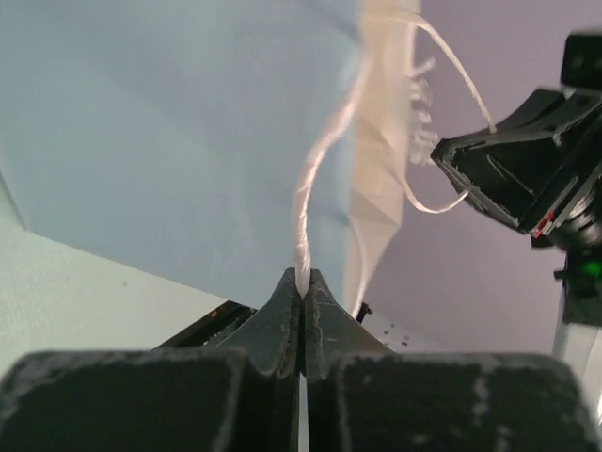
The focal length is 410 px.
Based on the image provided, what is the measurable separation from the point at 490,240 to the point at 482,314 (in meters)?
0.16

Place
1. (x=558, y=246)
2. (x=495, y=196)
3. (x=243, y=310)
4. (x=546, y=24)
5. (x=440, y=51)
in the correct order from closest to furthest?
(x=495, y=196) < (x=558, y=246) < (x=243, y=310) < (x=546, y=24) < (x=440, y=51)

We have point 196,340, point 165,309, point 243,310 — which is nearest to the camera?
point 165,309

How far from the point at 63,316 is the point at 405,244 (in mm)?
666

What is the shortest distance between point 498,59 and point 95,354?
79.9 cm

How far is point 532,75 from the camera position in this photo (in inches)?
26.28

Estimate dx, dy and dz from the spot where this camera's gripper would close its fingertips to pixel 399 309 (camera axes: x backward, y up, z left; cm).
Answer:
(-76.3, -17.1, -22.2)

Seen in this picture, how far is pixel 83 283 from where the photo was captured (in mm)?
367

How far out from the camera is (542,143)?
0.872 feet

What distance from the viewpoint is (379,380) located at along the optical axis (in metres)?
0.03

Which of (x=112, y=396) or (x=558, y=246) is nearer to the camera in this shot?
(x=112, y=396)

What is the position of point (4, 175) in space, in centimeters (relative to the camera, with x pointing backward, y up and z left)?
(-29.3, 3.6, 21.4)

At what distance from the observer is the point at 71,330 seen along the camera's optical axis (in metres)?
0.36

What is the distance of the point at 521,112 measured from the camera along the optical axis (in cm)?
28.7

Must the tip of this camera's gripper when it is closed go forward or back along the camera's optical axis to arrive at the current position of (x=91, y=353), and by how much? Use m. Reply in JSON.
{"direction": "back", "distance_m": 0.115}

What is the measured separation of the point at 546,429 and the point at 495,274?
841mm

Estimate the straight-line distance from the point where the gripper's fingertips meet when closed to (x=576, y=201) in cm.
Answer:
22.6

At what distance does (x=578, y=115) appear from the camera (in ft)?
0.85

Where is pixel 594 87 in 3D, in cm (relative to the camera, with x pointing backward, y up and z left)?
(-29.0, 10.2, -21.5)

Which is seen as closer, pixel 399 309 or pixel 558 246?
pixel 558 246

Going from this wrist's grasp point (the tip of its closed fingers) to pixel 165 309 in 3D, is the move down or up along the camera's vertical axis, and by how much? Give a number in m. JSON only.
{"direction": "down", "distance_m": 0.076}

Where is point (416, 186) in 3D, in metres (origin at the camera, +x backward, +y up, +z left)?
(-0.810, 0.078, -0.232)

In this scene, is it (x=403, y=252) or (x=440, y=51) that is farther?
(x=403, y=252)

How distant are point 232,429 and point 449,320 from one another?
90.9cm

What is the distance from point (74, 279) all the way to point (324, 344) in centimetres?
34.8

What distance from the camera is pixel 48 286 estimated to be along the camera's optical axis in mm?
340

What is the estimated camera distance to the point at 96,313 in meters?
0.38
